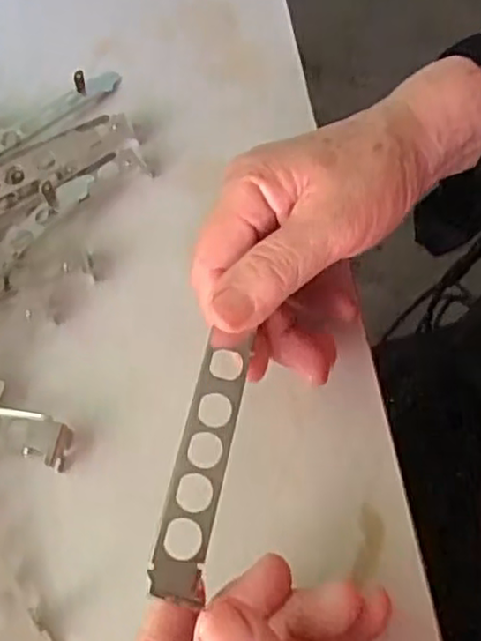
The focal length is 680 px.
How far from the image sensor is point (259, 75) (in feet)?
1.341

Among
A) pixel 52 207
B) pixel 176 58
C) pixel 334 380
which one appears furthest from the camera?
pixel 176 58

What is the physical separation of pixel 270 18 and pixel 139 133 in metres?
0.123

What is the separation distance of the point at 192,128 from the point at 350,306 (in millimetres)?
147

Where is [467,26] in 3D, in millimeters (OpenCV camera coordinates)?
(553, -714, 1593)

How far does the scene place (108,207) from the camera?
0.371 m

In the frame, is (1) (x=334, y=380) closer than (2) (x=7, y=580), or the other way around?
(2) (x=7, y=580)

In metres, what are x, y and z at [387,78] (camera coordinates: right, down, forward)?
(0.342, -0.562, 1.533)

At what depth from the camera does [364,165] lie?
281 millimetres

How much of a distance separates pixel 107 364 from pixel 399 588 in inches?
6.22

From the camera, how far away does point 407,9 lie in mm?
1522

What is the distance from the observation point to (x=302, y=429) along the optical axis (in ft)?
1.021

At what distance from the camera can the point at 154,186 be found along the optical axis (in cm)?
38.0

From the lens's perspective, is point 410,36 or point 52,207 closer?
point 52,207

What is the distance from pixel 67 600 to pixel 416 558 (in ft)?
0.460

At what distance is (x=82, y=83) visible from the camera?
412 millimetres

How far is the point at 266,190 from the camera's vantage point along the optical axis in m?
0.285

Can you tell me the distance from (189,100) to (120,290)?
127 mm

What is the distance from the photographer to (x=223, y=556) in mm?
286

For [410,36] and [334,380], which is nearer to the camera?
[334,380]

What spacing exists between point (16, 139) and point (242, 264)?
19.4cm

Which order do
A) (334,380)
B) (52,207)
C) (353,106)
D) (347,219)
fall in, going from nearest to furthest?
(347,219), (334,380), (52,207), (353,106)

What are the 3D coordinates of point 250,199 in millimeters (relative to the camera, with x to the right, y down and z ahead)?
(4, -52, 285)
